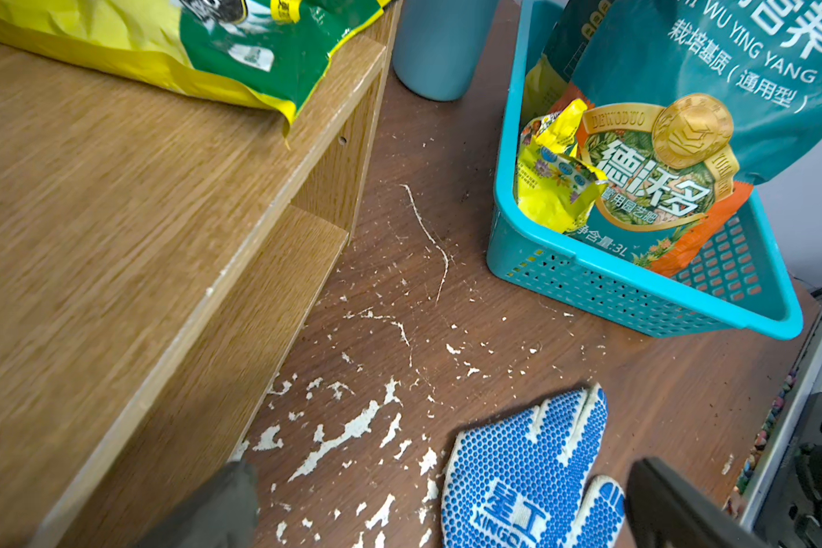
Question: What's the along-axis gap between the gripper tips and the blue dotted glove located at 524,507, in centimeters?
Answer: It's 10.3 cm.

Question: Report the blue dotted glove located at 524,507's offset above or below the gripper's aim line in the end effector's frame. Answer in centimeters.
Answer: The gripper should go 17.2 cm down.

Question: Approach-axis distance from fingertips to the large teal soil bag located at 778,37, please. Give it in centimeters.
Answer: About 23.1 cm along the axis.

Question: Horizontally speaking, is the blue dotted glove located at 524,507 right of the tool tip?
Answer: yes

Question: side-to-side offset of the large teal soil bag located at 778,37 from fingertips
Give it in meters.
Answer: Close to 0.228 m to the right.

